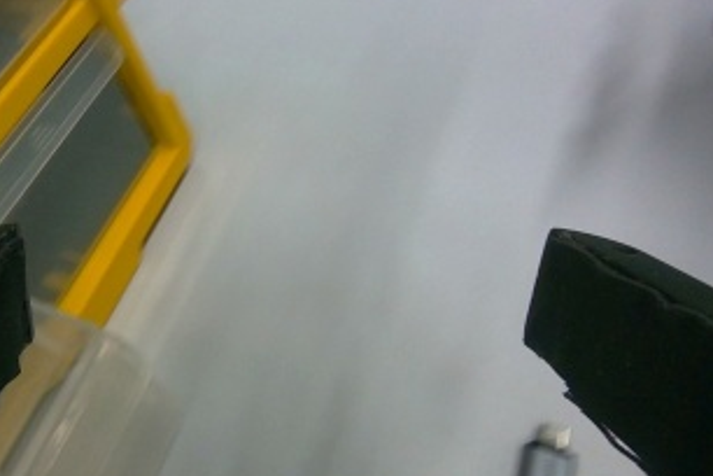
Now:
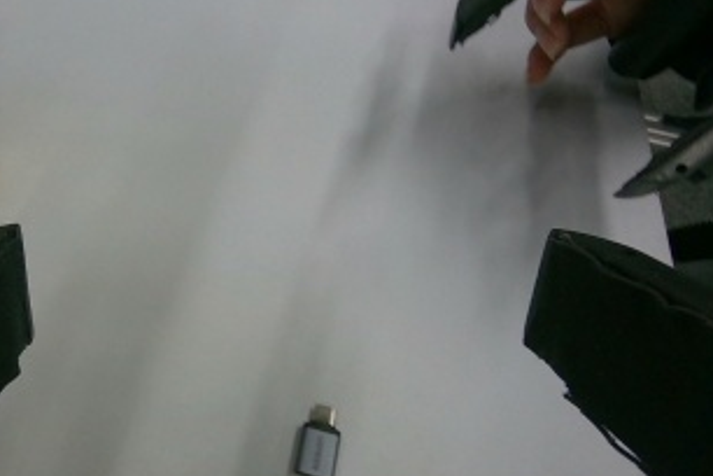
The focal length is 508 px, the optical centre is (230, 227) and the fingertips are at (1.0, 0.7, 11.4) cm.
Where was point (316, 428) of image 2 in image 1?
[543, 448]
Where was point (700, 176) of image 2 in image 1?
out of view
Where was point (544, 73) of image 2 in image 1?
out of view
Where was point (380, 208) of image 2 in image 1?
[607, 209]
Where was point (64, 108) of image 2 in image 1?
[262, 118]
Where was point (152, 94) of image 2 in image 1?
[347, 98]
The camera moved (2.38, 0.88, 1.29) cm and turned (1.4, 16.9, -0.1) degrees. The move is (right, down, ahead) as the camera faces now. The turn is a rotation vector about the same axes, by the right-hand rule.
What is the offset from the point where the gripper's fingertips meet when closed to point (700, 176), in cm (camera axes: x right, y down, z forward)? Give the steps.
In image 1: out of view, so can't triangulate
Estimated depth: about 16.6 cm
Right of the camera = (x - centre x) * depth / focal length = (700 - 230) * 16.6 / 508 = 15.4 cm
Down from the camera = (y - centre y) * depth / focal length = (176 - 227) * 16.6 / 508 = -1.7 cm
From the fingertips = (right, down, depth) - fingertips = (15.4, -1.7, 16.6) - (1.0, 0.7, 11.4) = (14.4, -2.4, 5.2) cm
Between the fingers? no
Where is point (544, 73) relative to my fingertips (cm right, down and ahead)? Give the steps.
In image 1: out of view, so can't triangulate
Estimated depth: about 25.1 cm
Right of the camera: about 15.7 cm
Down from the camera: about -7.7 cm
From the fingertips = (right, down, depth) - fingertips = (15.7, -7.7, 25.1) - (1.0, 0.7, 11.4) = (14.7, -8.4, 13.7) cm
Between the fingers? no
